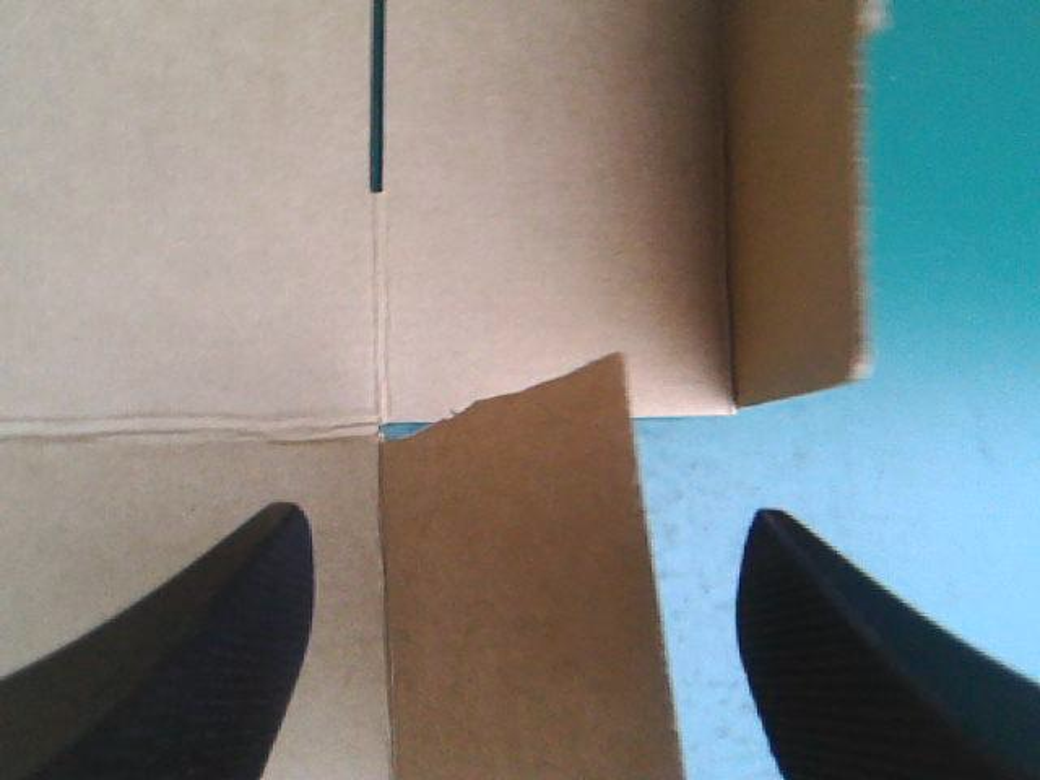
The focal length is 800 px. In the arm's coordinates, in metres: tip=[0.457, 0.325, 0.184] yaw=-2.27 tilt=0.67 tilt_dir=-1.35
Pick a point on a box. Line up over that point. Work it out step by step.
Box: at (619, 177)
Where the gripper would land: (362, 523)
Gap right in the image ≈ 0.074 m
Gap up in the image ≈ 0.104 m
Image right, in the arm's axes = (cos(yaw), sin(yaw)) = (cos(-2.27), sin(-2.27)) = (-0.644, -0.765)
Image up, in the arm's axes = (-sin(yaw), cos(yaw)) = (0.765, -0.644)
Move = gap right · image right + gap up · image up = 0.074 · (-0.644, -0.765) + 0.104 · (0.765, -0.644) = (0.032, -0.124) m
Goal = tip + move = (0.457, 0.325) + (0.032, -0.124) = (0.489, 0.201) m
Distance to move = √(0.032² + (-0.124)²) = 0.128 m
Lined up to begin with (within 0.02 m)? 0.128 ≥ 0.02, so no
